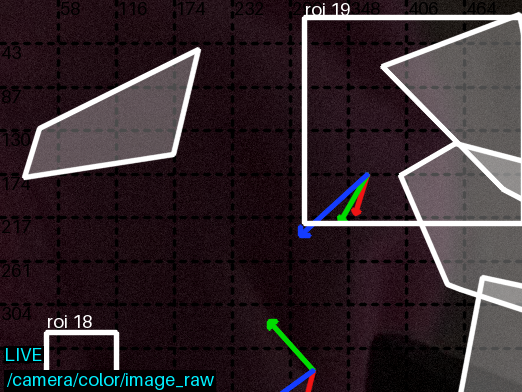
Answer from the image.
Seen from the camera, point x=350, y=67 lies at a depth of fourteen centimetres.
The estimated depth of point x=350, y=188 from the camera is thirteen centimetres.
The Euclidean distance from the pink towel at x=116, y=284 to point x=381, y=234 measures five centimetres.
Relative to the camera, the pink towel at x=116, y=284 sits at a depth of fourteen centimetres.
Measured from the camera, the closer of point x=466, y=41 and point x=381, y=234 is point x=381, y=234.
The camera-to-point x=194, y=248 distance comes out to thirteen centimetres.
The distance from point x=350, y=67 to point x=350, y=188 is two centimetres.
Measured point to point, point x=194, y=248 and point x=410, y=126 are four centimetres apart.
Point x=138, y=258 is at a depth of fourteen centimetres.
